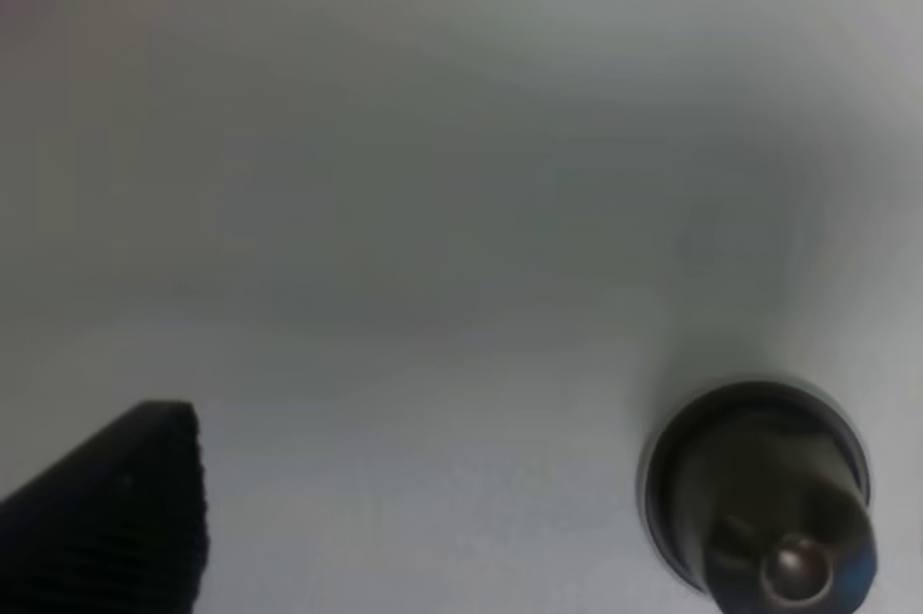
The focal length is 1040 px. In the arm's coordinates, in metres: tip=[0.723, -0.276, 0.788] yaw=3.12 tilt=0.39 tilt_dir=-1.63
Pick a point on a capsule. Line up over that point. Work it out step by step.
Capsule: pixel (760, 507)
Going straight down, the gripper lands at: (576, 406)
Error right in the image ≈ 0.022 m
Error up in the image ≈ -0.008 m
Image right, in the arm's axes = (cos(yaw), sin(yaw)) = (cos(3.12), sin(3.12)) = (-1.000, 0.022)
Image up, in the arm's axes = (-sin(yaw), cos(yaw)) = (-0.022, -1.000)
Move = error right · image right + error up · image up = 0.022 · (-1.000, 0.022) + (-0.008) · (-0.022, -1.000) = (-0.022, 0.008) m
New position = tip + move = (0.723, -0.276) + (-0.022, 0.008) = (0.701, -0.268) m
Length of the move = √((-0.022)² + 0.008²) = 0.023 m
Lined up before moving (within 0.02 m)? 0.023 ≥ 0.02, so no
